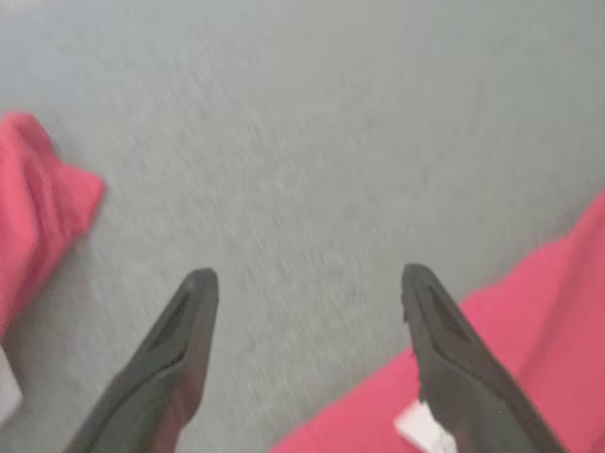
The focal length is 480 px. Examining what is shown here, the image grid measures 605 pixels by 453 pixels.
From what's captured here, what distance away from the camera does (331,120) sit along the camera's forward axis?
290 mm

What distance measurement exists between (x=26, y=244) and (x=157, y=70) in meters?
0.147

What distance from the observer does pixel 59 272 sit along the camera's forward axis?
24.0 centimetres

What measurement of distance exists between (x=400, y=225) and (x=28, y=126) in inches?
8.15

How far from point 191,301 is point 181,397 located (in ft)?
0.069

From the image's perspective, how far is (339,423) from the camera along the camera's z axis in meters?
0.207

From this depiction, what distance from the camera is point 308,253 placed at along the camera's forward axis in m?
0.251

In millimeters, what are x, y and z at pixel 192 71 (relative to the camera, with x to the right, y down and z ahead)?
(-70, -99, 308)

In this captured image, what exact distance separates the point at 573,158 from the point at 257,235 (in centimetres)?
19.6

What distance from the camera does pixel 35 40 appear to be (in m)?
0.322

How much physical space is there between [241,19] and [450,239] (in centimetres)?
20.8

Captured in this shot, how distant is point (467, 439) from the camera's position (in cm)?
7.0

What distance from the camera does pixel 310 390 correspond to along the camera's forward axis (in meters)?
0.223

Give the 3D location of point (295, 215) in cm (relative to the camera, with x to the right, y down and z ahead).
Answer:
(-0.4, -0.6, 26.0)

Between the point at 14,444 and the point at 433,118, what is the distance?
27.8cm

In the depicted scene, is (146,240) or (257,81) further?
(257,81)

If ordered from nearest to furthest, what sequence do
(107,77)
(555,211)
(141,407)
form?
(141,407) → (555,211) → (107,77)

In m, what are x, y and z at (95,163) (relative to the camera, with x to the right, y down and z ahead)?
(-0.117, -0.036, 0.271)

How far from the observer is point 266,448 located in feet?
0.695

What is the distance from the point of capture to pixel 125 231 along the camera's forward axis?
252 mm

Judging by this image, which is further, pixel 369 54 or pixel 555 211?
pixel 369 54

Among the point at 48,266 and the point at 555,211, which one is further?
the point at 555,211

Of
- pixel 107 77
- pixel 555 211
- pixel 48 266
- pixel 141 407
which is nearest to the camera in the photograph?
pixel 141 407
